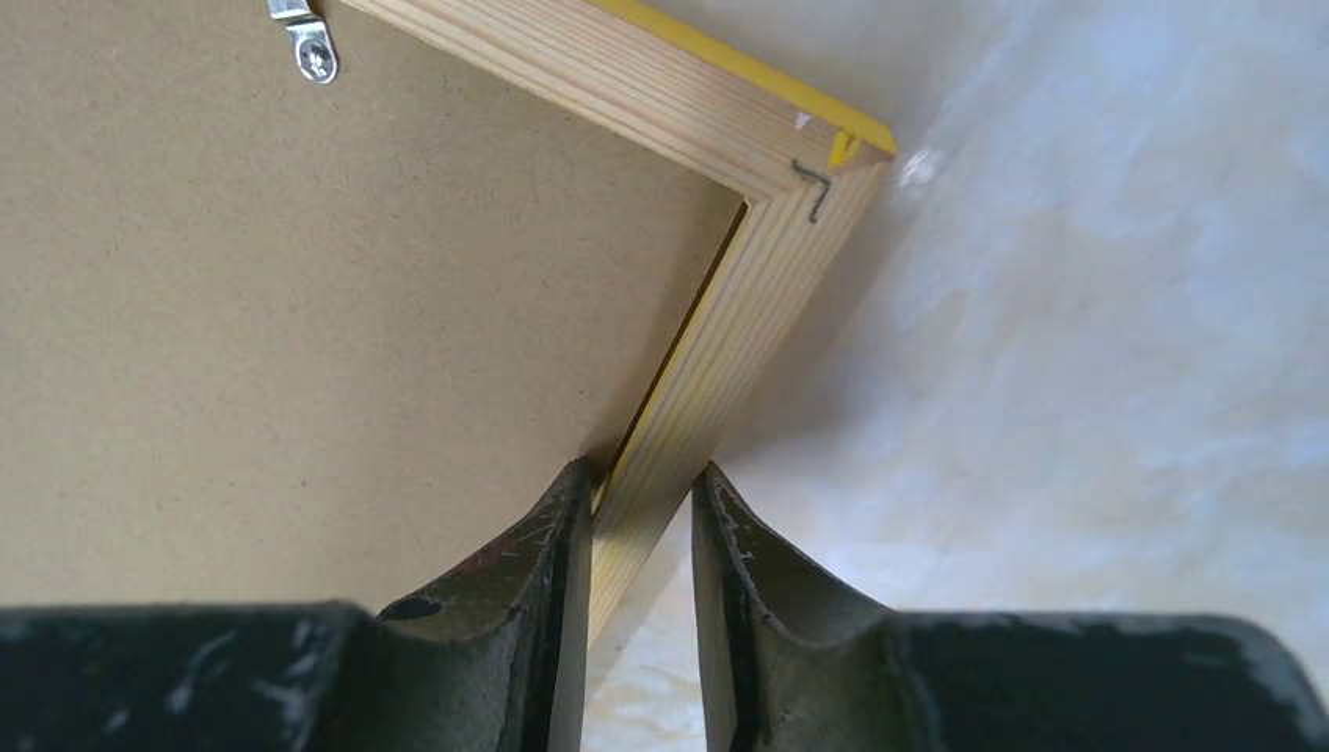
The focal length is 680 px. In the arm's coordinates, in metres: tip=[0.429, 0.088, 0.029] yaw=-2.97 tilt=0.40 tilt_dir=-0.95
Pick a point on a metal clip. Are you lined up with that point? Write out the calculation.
Metal clip: pixel (315, 55)
Going straight down, the gripper lands at: (646, 473)
Gap right in the image ~ -0.059 m
Gap up in the image ~ 0.082 m
Image right, in the arm's axes = (cos(yaw), sin(yaw)) = (cos(-2.97), sin(-2.97)) = (-0.985, -0.171)
Image up, in the arm's axes = (-sin(yaw), cos(yaw)) = (0.171, -0.985)
Move = gap right * image right + gap up * image up = -0.059 * (-0.985, -0.171) + 0.082 * (0.171, -0.985) = (0.072, -0.071) m
Target = tip + move = (0.429, 0.088) + (0.072, -0.071) = (0.501, 0.017) m
Length of the move = sqrt(0.072**2 + (-0.071)**2) = 0.101 m
Lined up (within 0.02 m)? 0.101 >= 0.02, so no
